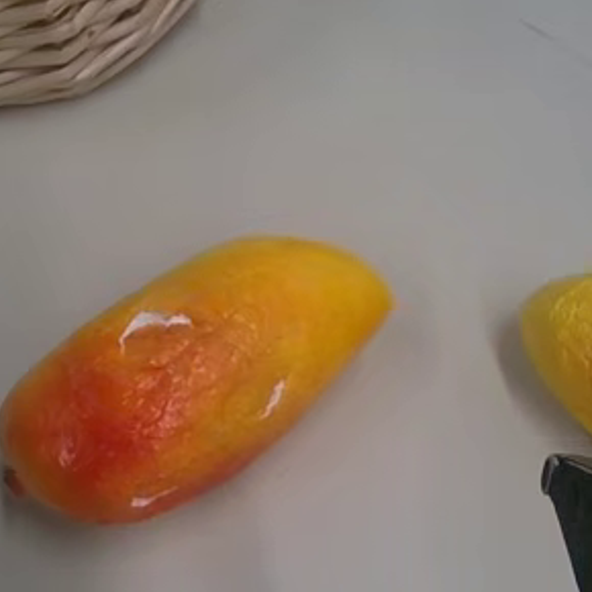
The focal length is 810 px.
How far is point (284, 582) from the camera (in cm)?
22.9
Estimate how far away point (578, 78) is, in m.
0.34
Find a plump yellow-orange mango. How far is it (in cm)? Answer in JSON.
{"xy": [168, 392], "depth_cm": 19.8}
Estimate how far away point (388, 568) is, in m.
0.23
